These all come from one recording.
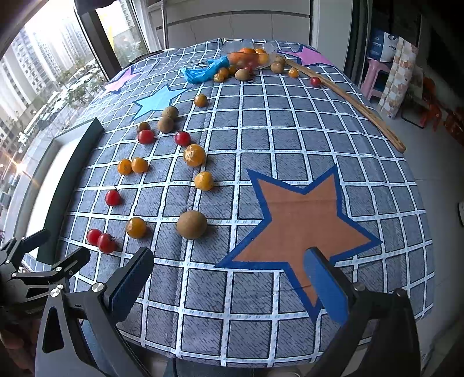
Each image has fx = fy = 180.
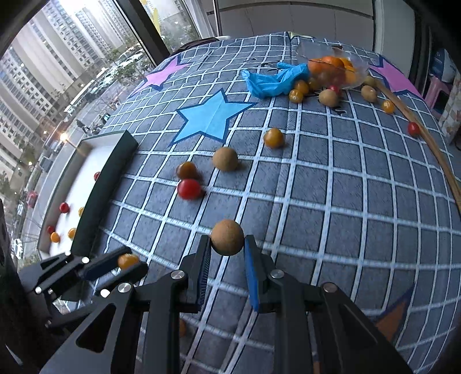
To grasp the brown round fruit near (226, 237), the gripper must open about 0.9 inches.
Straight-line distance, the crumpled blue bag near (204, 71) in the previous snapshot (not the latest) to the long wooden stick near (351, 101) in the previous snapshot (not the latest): 11.0 inches.
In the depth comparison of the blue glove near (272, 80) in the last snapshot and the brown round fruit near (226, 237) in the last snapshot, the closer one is the brown round fruit.
